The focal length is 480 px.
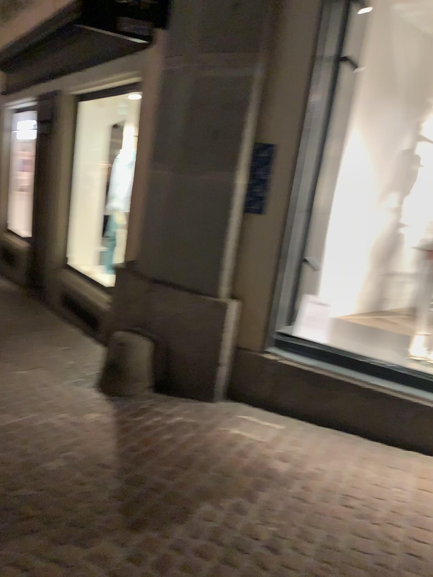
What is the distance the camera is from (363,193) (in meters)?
4.52

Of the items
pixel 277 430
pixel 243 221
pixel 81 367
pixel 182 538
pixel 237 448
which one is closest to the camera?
pixel 182 538

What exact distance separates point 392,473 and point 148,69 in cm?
299

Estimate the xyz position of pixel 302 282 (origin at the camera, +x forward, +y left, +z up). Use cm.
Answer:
(442, -80, 0)

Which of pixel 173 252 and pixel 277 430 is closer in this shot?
pixel 277 430

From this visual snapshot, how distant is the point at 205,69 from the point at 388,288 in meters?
2.63

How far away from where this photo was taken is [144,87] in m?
3.39

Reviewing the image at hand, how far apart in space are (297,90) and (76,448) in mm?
2477

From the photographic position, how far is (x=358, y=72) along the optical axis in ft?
13.6

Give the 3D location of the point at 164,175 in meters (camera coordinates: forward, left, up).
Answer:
(3.30, 0.35, 0.73)

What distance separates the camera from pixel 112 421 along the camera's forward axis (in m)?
2.86

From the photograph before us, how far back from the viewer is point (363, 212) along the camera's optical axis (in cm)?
456

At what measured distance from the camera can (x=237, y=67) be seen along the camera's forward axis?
3.07m

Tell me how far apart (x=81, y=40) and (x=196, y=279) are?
1.92 m

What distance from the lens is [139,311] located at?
354 centimetres

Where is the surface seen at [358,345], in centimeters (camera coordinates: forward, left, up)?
(331, -99, -43)

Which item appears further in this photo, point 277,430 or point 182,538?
point 277,430

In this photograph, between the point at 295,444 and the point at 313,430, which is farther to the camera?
the point at 313,430

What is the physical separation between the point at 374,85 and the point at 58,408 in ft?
11.8

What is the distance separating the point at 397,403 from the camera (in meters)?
2.89

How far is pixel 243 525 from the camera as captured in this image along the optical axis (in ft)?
6.66

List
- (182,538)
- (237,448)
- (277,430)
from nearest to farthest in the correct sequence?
1. (182,538)
2. (237,448)
3. (277,430)

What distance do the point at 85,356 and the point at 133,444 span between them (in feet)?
4.79
